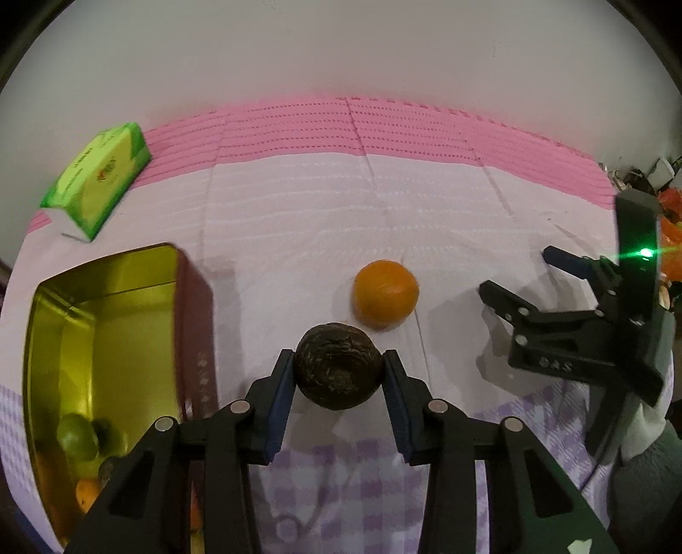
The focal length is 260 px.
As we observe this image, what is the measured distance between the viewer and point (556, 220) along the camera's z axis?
234 millimetres

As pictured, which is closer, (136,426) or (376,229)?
(136,426)

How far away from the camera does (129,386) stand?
0.435 feet

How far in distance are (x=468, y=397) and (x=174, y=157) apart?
0.371m

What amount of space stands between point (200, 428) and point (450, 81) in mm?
458

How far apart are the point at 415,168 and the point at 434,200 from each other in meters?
0.046

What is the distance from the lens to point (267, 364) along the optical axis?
15.2 centimetres

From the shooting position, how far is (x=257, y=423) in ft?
0.230

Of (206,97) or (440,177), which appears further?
(206,97)

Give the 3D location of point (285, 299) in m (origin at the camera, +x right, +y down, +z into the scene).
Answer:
(-0.036, 0.007, 0.172)

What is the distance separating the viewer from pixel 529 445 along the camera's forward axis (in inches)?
1.97

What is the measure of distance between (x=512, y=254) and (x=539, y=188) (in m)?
0.164

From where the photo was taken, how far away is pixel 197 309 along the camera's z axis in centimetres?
13.6

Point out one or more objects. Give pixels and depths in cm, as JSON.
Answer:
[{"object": "orange", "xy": [386, 294], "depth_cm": 14.5}, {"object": "dark wrinkled fruit", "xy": [339, 372], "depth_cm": 10.5}, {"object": "gold-lined tin", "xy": [194, 307], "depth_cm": 13.3}]

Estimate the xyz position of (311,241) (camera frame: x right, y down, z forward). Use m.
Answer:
(-0.021, -0.035, 0.192)

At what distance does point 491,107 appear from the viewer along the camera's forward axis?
11.94 inches

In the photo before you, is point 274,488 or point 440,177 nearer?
point 274,488

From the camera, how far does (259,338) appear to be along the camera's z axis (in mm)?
159
